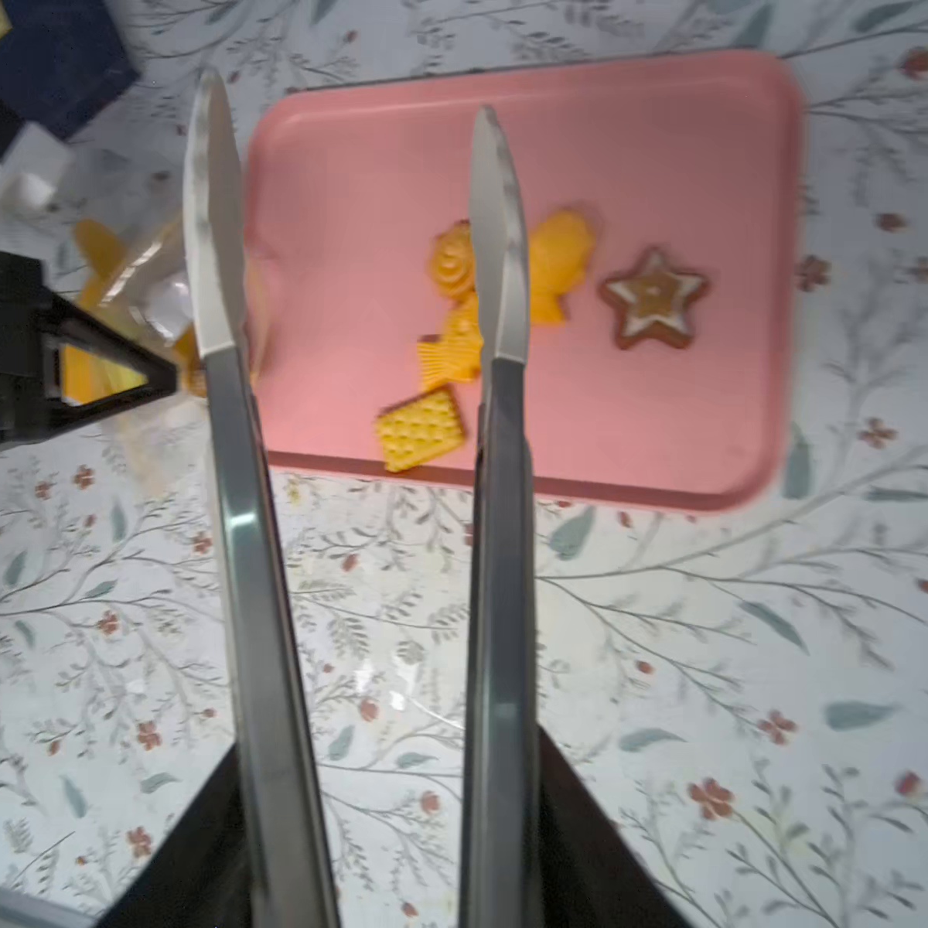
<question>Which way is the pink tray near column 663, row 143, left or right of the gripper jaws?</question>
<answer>right</answer>
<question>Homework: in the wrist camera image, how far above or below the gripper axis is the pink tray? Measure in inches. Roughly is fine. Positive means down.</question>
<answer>-4</answer>
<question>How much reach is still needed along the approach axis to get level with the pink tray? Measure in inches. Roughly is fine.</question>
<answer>10</answer>
